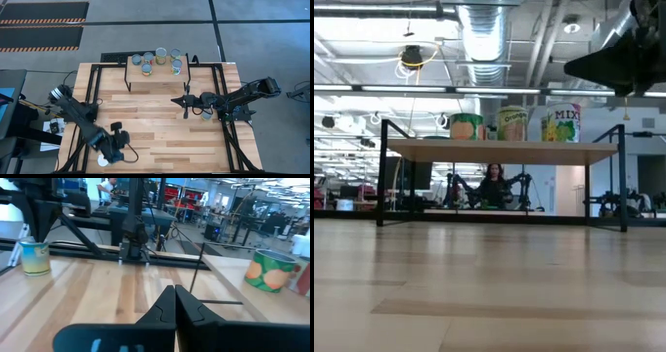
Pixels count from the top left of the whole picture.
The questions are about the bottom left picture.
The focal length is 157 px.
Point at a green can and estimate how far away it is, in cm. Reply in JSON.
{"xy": [268, 270], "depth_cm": 26.1}
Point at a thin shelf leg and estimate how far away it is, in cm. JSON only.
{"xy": [195, 272], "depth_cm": 42.5}
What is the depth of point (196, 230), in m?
4.57
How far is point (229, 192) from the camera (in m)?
4.06
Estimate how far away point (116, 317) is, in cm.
35.6
